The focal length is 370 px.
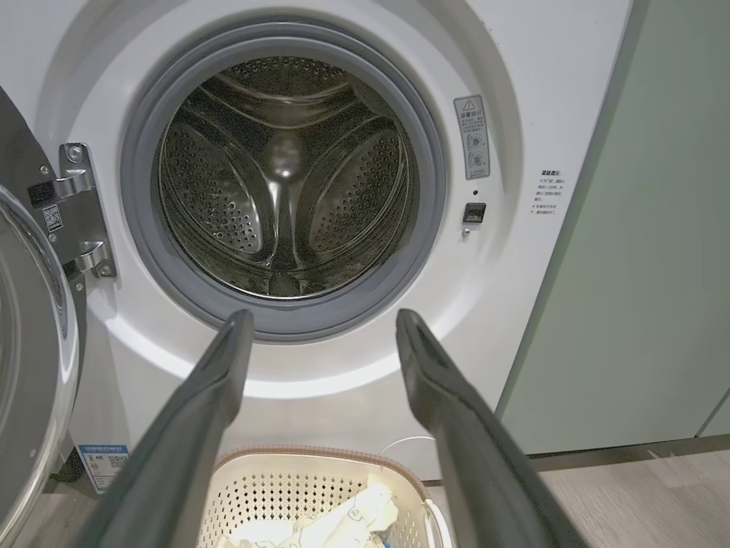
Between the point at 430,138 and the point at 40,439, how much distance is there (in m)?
0.389

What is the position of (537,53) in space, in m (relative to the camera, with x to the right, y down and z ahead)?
(0.145, -0.185, 0.319)

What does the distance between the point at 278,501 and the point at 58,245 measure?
44.1cm

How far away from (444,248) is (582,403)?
347 millimetres

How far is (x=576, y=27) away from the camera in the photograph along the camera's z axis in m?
0.316

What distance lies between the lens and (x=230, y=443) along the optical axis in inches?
19.59

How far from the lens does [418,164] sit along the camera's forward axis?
0.368 m

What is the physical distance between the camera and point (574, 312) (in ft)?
1.558

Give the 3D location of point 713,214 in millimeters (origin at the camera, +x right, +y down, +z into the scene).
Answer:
(391, -67, 442)

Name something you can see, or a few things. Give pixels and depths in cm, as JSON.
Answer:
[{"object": "white washing machine", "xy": [555, 92], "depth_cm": 33.8}, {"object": "cream basket", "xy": [266, 479], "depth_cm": 50.8}, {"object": "pale-yellow clothes", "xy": [334, 522], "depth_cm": 42.6}]

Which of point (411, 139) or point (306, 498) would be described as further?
point (306, 498)

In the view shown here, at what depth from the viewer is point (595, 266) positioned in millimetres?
444

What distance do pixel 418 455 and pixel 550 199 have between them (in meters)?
0.407

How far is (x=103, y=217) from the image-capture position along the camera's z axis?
335 mm

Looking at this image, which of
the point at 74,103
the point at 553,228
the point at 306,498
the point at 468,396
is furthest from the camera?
the point at 306,498

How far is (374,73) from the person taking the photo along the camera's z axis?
31.3 centimetres

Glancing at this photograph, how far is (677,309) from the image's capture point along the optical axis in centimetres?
51.0

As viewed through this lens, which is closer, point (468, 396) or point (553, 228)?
point (468, 396)
